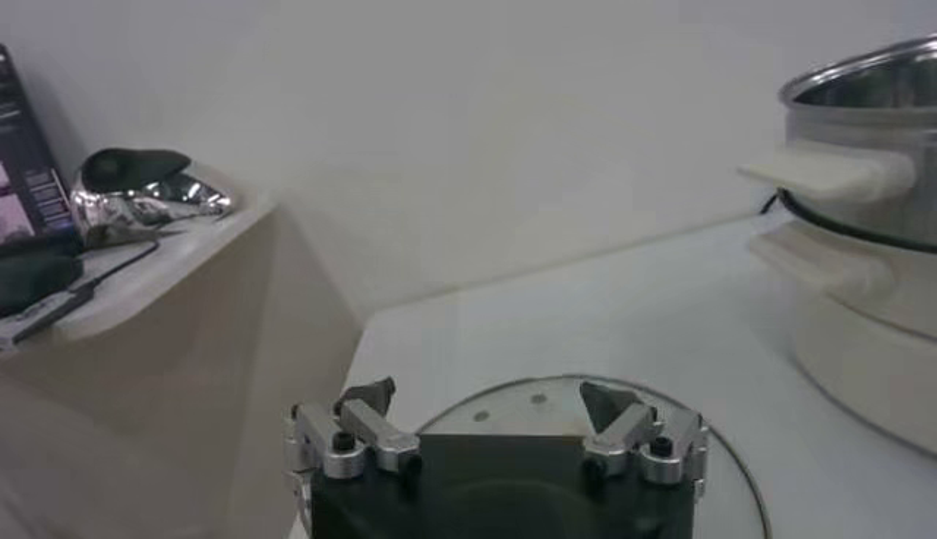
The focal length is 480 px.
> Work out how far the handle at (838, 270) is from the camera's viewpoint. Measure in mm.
approx. 282 millimetres
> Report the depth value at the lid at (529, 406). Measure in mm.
approx. 430 millimetres
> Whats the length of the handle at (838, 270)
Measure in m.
approx. 0.084 metres
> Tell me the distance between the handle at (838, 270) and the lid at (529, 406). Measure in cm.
approx. 25.3 centimetres
